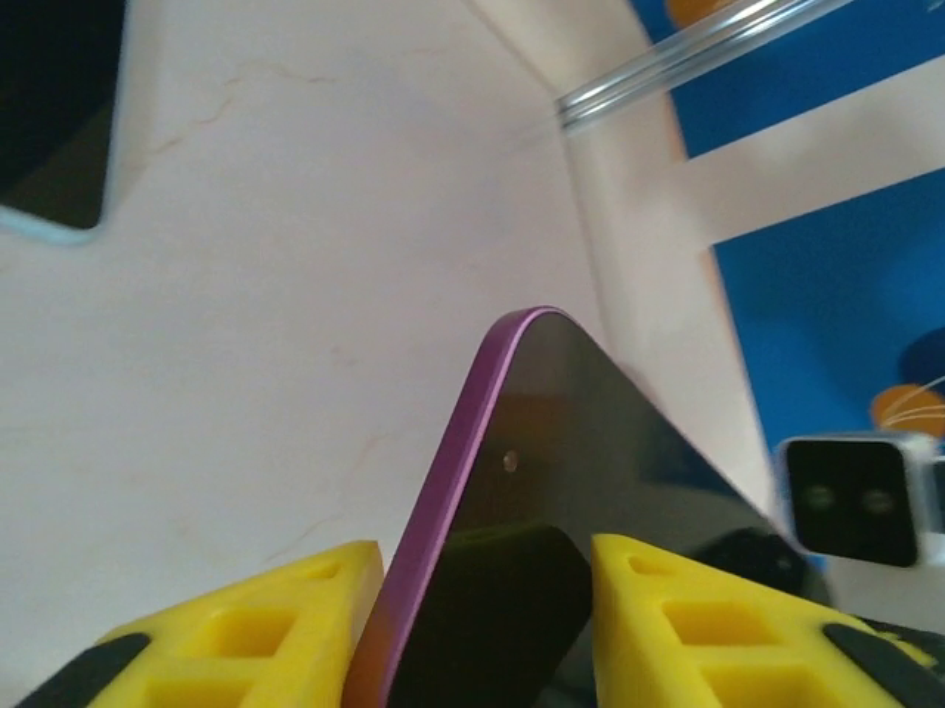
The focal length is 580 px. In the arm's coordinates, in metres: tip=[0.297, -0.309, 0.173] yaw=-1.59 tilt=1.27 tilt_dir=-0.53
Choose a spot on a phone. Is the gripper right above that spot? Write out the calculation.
Phone: pixel (555, 456)
Spot straight below the gripper: (483, 568)
Offset right in the picture ≈ -0.002 m
Offset up in the picture ≈ 0.016 m
Picture right, in the arm's axes = (cos(yaw), sin(yaw)) = (cos(-1.59), sin(-1.59)) = (-0.019, -1.000)
Picture up, in the arm's axes = (-sin(yaw), cos(yaw)) = (1.000, -0.019)
Move = offset right · picture right + offset up · picture up = -0.002 · (-0.019, -1.000) + 0.016 · (1.000, -0.019) = (0.016, 0.002) m
New position = tip + move = (0.297, -0.309) + (0.016, 0.002) = (0.313, -0.307) m
Distance to move = √(0.016² + 0.002²) = 0.016 m
Lined up (within 0.02 m)? 0.016 < 0.02, so yes
